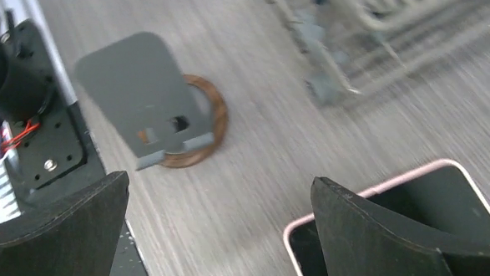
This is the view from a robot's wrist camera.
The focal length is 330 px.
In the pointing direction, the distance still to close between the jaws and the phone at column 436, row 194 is 1.9 inches.
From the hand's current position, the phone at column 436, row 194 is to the right.
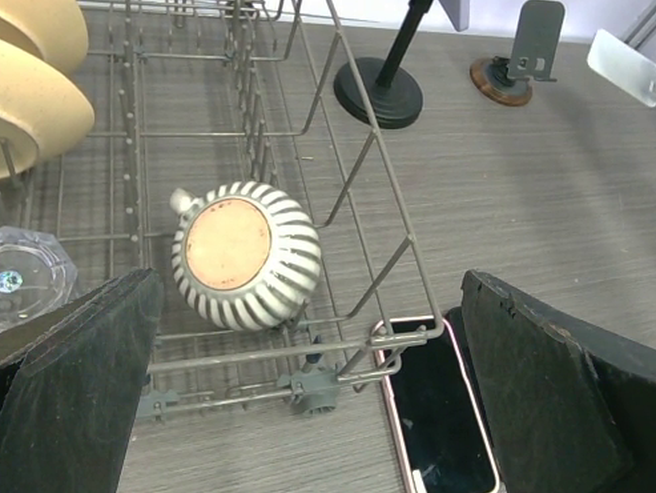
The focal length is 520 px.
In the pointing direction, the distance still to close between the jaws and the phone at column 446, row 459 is 1.2 inches.
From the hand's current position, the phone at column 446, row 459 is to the right.
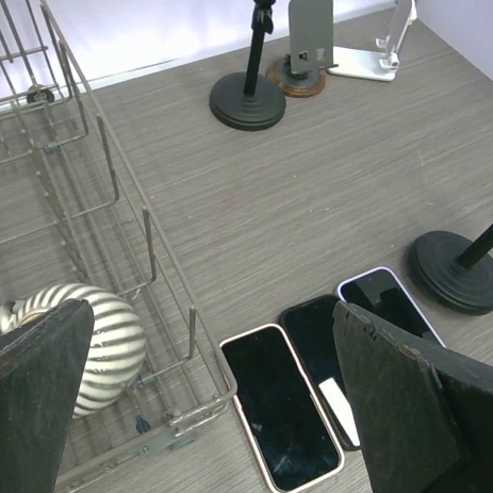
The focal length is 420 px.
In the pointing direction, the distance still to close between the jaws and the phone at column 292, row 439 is 1.4 inches.
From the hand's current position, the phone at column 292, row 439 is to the right.
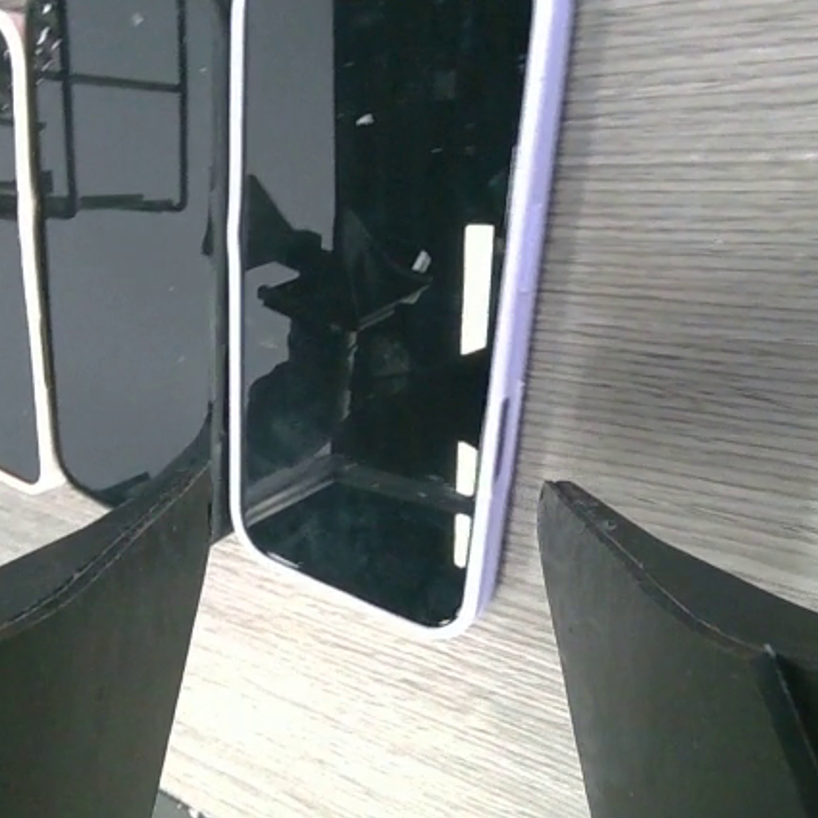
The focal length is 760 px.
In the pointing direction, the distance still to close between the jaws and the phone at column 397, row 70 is 2.5 inches.
